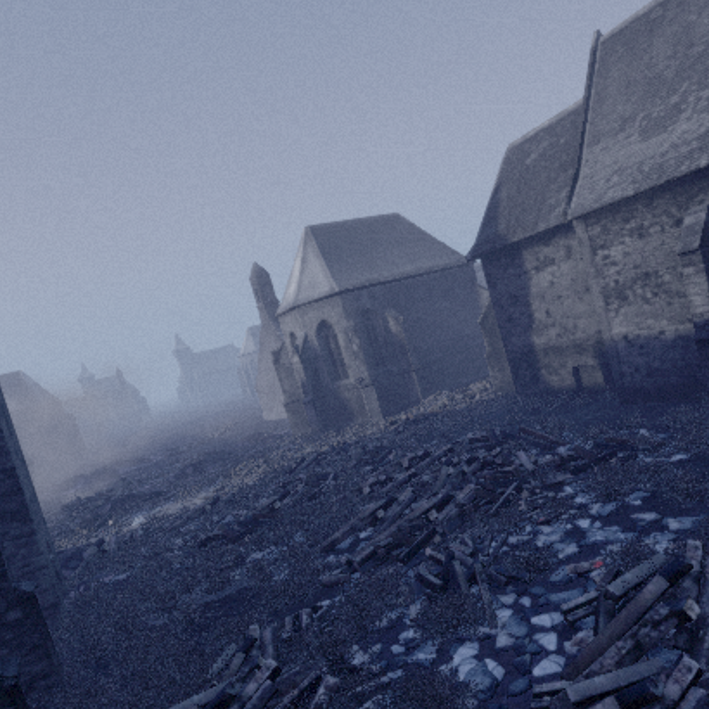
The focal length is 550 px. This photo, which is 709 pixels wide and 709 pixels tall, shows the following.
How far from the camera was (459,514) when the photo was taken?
12.7 metres

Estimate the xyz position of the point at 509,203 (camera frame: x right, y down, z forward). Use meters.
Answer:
(6.85, -6.60, 23.55)

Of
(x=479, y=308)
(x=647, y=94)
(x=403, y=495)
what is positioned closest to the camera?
(x=403, y=495)

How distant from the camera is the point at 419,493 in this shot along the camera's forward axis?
15.2 meters

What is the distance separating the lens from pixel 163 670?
32.9ft

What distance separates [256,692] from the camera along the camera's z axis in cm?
798

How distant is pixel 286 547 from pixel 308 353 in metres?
17.3

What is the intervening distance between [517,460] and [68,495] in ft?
117

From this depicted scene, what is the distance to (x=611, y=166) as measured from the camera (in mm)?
17793

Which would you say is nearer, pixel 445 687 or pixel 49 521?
pixel 445 687

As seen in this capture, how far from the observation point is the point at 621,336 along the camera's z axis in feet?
60.4

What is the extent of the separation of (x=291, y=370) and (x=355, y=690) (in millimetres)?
27194

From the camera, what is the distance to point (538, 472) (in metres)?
14.0

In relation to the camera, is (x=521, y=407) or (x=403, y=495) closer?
(x=403, y=495)

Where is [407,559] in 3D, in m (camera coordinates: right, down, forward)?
(1.15, 4.27, 11.43)

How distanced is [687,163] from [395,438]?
1448 centimetres

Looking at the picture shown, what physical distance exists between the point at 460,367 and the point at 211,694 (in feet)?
90.2

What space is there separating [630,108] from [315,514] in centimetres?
1675

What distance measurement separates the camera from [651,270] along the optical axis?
1683cm

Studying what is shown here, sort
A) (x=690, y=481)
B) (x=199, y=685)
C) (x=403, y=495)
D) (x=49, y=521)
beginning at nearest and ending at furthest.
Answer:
(x=199, y=685) < (x=690, y=481) < (x=403, y=495) < (x=49, y=521)

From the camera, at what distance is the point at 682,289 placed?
52.7 ft

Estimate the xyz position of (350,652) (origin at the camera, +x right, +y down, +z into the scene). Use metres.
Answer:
(-0.02, 4.81, 8.95)

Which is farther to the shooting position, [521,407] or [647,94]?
[521,407]
